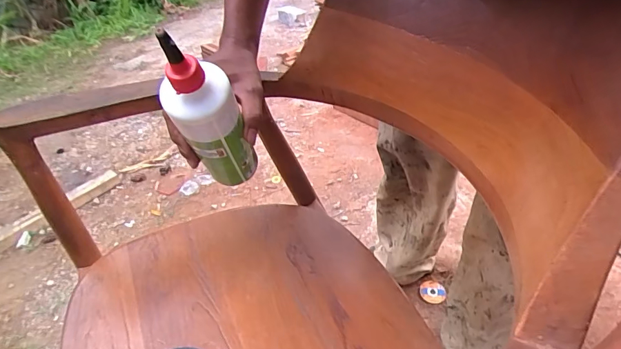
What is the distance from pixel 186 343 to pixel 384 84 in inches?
15.42

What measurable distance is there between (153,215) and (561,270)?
1.396m

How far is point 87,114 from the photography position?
489 millimetres

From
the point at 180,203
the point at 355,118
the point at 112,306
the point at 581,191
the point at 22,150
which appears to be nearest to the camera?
the point at 581,191

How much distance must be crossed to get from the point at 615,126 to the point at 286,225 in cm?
47.8

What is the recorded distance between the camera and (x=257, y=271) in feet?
1.887

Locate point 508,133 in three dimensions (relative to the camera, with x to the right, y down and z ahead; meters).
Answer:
(0.160, -0.033, 0.325)

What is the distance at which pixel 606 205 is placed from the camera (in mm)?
213

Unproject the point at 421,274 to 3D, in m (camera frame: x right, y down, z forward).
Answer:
(0.293, 0.266, 1.065)

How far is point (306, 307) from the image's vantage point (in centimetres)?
52.9

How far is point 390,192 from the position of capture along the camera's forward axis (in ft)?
2.690

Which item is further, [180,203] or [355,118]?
[355,118]

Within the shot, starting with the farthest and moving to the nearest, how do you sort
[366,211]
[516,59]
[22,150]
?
[366,211] > [22,150] > [516,59]

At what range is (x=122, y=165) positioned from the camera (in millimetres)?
1746

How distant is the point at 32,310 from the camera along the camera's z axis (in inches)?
45.06

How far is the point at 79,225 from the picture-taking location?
1.877 feet

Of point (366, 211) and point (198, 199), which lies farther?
point (198, 199)

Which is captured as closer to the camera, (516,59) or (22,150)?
(516,59)

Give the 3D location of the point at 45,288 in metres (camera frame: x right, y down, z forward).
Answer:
(-0.792, 0.341, 1.201)

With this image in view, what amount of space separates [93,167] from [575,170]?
1.900 m

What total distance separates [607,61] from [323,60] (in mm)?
308

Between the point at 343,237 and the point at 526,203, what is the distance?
1.170 feet

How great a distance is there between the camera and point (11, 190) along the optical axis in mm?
1781
